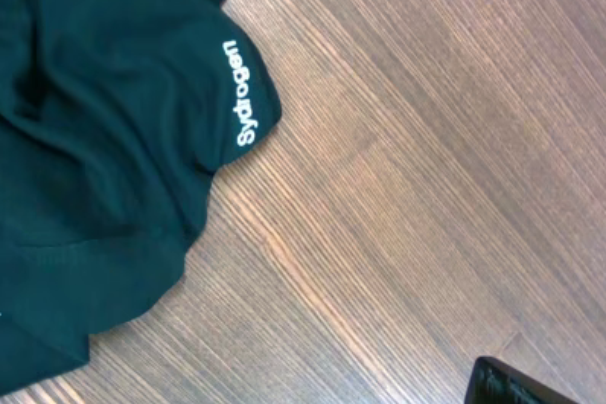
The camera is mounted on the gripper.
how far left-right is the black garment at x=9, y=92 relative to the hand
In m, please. Estimate: 0.089 metres left.
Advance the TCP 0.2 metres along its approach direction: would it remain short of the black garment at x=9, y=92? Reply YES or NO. NO.
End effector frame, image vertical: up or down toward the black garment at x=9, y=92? Up in the wrist-cam view.
